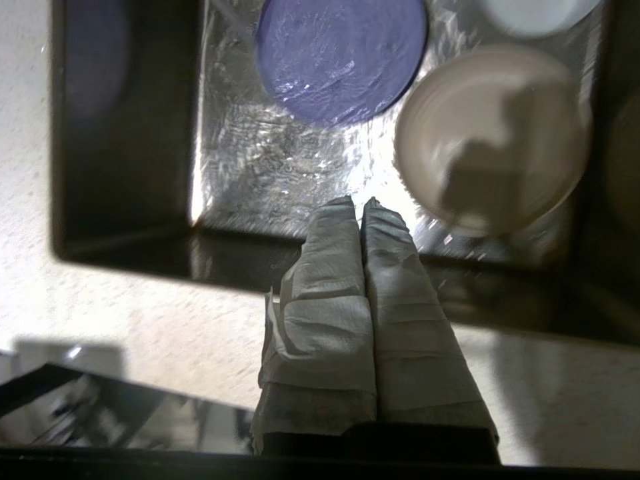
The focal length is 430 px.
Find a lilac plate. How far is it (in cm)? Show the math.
Pixel: (343, 59)
Opposite edges: (256, 63), (421, 63)
Apparent span = 421 − 256 = 165 px
Real span ≈ 19.7 cm
Depth = focal length × real span / apparent span = 430 × 19.7 / 165 = 51.3 cm
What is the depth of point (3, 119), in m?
0.397
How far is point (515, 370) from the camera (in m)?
0.296
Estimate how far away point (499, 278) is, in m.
0.436
